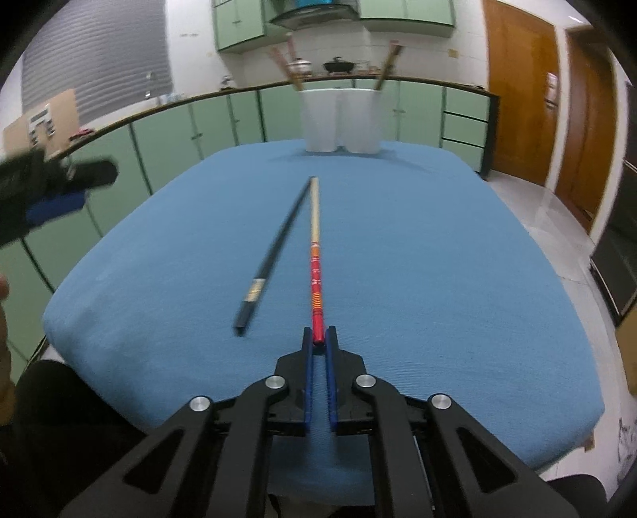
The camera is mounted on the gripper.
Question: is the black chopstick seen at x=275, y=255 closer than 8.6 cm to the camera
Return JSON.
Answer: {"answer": false}

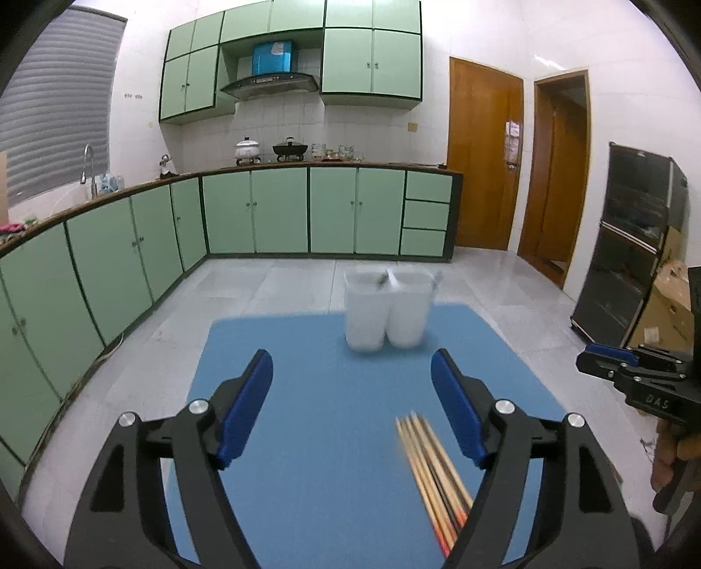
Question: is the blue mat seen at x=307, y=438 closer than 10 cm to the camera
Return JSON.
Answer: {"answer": false}

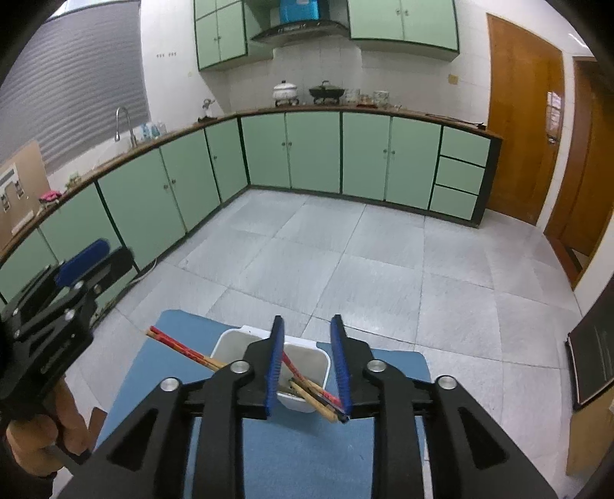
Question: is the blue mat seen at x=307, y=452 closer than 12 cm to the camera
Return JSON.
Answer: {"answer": false}

